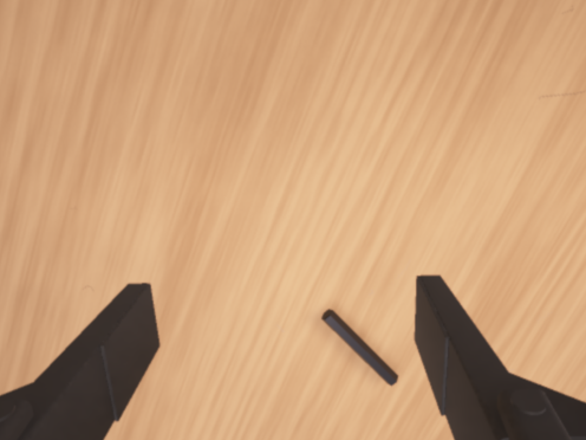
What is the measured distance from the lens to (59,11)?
15.8 cm

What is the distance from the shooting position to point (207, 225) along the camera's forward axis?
184 mm

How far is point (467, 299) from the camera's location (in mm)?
196

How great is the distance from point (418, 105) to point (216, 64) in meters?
0.075

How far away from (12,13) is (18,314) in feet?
0.385

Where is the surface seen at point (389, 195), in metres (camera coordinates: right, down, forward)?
(0.038, -0.010, 0.180)

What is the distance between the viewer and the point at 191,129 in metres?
0.172

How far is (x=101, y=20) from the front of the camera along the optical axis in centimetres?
15.9

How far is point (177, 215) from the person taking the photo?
18.3 centimetres

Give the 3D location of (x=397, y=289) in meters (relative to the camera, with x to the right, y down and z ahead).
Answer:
(0.044, 0.029, 0.194)

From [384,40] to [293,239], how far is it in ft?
0.270

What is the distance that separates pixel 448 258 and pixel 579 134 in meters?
0.069

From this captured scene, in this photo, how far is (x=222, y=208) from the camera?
182 mm

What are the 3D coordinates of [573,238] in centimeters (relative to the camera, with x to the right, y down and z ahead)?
(11.6, 0.7, 18.7)

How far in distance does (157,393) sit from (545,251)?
0.178 metres

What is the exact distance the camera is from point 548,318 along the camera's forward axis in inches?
7.84

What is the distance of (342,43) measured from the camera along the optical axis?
0.531 ft
